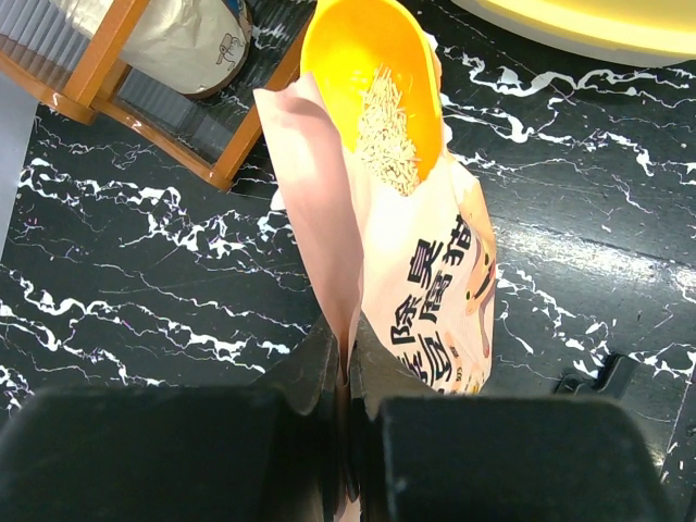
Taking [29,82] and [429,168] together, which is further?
[29,82]

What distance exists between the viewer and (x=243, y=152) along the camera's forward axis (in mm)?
399

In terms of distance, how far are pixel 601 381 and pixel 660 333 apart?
0.200 ft

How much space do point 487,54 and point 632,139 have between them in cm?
14.1

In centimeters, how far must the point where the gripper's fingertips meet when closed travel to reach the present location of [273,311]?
27.8

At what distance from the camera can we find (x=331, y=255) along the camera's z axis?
11.2 cm

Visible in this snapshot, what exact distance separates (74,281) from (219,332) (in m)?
0.188

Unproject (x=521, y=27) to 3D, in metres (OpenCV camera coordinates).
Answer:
(0.136, -0.188, 0.332)

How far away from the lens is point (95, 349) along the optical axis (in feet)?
1.521

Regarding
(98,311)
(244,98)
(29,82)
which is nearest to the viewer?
(29,82)

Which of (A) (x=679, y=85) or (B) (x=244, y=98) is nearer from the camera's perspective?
(A) (x=679, y=85)

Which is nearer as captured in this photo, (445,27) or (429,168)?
(429,168)

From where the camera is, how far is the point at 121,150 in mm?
460

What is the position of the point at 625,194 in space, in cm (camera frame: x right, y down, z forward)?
(22.8, -5.9, 34.7)

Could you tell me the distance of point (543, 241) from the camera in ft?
1.183

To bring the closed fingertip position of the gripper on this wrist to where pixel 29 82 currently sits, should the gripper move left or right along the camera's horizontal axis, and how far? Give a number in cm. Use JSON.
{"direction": "left", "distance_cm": 20.3}

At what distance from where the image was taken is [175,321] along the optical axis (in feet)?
1.446

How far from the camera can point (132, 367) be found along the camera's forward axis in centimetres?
45.2

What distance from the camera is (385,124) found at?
190 millimetres

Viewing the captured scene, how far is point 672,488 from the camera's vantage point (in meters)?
0.338

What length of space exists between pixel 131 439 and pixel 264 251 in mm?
394

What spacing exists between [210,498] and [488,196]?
37.5cm

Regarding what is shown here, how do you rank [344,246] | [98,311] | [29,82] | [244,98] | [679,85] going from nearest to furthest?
[344,246], [29,82], [679,85], [244,98], [98,311]

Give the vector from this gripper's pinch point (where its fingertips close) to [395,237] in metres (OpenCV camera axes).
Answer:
(0.020, -0.030, 0.015)

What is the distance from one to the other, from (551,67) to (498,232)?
148mm

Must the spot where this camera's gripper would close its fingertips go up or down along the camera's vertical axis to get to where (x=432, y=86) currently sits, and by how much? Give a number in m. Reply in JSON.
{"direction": "up", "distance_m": 0.096}

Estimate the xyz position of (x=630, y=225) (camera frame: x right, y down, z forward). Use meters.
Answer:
(0.231, -0.032, 0.346)
